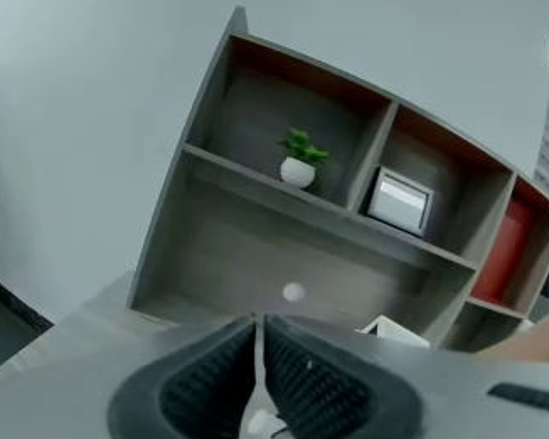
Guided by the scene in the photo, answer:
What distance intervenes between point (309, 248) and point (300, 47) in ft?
1.495

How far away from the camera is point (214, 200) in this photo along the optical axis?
1.790 ft

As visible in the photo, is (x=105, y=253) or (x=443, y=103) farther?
(x=105, y=253)

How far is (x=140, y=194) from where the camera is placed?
55.5 centimetres

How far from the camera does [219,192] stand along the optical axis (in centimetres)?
54.1

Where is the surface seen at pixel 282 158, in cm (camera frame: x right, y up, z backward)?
(1.7, 12.9, -52.9)

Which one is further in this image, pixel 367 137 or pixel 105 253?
pixel 105 253

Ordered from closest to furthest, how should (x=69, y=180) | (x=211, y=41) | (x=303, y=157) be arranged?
(x=303, y=157) < (x=211, y=41) < (x=69, y=180)

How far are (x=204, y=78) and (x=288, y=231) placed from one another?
358 millimetres

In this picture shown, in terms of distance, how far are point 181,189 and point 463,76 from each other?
2.410 feet

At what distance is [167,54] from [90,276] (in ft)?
2.056

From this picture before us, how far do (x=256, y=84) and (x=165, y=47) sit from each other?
247mm

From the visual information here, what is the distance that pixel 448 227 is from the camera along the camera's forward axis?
22.25 inches

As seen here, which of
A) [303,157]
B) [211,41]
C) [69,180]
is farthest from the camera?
[69,180]

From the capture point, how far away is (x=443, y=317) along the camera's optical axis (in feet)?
1.621

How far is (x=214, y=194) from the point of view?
0.542 meters

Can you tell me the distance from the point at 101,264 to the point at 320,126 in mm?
657

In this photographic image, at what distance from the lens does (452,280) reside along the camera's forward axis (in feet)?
1.671

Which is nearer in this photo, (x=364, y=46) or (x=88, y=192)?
(x=364, y=46)

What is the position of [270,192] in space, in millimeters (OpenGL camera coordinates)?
(-9, 57, -536)

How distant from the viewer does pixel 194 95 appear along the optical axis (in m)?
0.508

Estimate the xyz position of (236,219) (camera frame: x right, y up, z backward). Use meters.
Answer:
(-0.084, -0.001, -0.556)

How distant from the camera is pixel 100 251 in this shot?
58.7 cm
